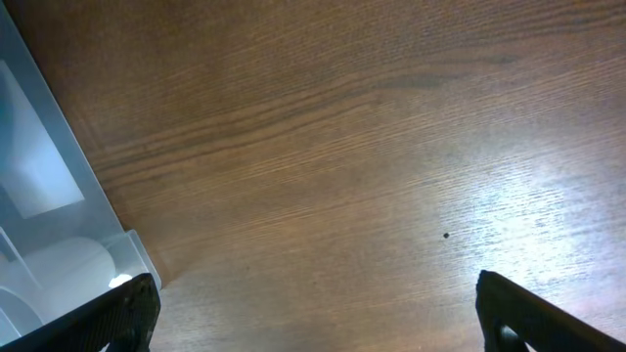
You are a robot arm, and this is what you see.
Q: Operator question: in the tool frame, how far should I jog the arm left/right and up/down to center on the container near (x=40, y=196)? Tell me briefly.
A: Go 245 mm left and 64 mm down.
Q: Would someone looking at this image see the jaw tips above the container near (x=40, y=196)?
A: No.
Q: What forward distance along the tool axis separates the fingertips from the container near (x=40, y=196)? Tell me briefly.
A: The container near (x=40, y=196) is 177 mm ahead.
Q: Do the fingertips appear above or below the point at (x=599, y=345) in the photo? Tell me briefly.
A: The fingertips appear above the point at (x=599, y=345) in the photo.
